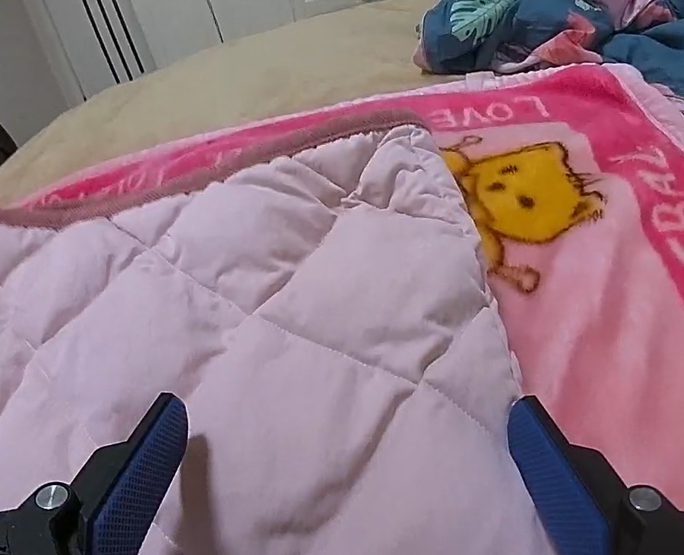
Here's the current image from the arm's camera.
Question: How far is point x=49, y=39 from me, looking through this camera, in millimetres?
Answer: approx. 2520 mm

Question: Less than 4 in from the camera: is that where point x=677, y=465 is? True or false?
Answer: false

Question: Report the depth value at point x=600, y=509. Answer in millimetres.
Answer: approx. 67 mm

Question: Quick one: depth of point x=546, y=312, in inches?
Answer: approx. 9.5 in

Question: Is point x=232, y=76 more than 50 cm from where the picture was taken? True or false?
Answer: true

